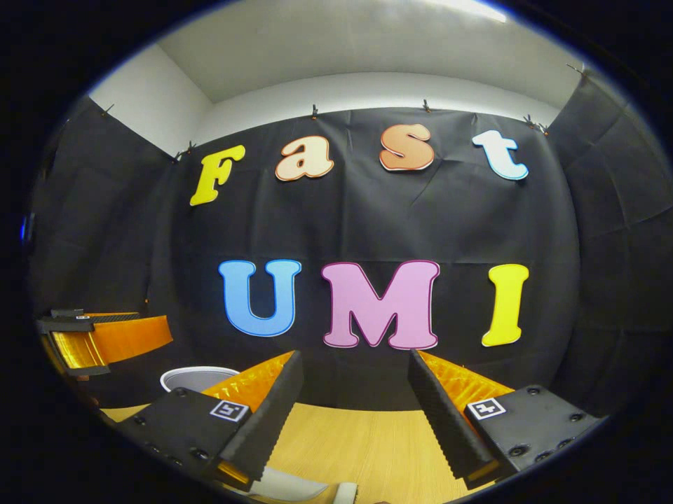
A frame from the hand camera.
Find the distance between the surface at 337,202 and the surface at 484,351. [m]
Around 0.701 metres, point to point.
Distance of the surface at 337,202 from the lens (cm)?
The camera is 66.5 centimetres from the surface at 337,202.
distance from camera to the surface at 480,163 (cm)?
Maybe 57.6 centimetres.
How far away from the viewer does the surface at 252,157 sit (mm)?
About 772 millimetres.
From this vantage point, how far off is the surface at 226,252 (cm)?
The surface at 226,252 sits about 75.2 centimetres away.
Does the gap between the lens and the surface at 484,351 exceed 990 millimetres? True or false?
False
